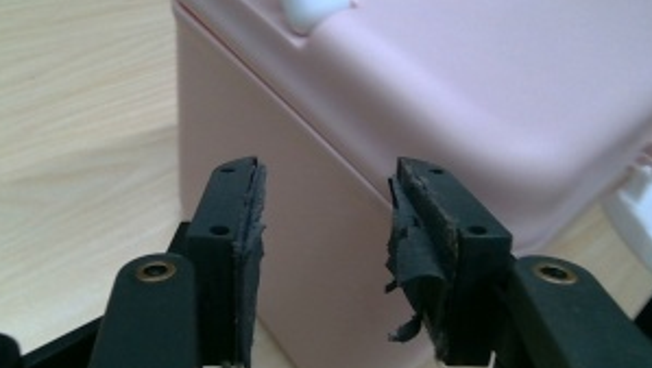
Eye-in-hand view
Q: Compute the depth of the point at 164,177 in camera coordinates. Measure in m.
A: 0.275 m
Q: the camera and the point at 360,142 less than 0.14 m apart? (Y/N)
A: Y
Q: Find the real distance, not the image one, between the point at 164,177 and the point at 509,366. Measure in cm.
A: 23.7 cm
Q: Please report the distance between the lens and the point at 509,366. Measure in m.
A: 0.075 m
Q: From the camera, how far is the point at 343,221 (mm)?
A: 133 mm
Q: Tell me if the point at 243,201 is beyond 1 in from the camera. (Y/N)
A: Y
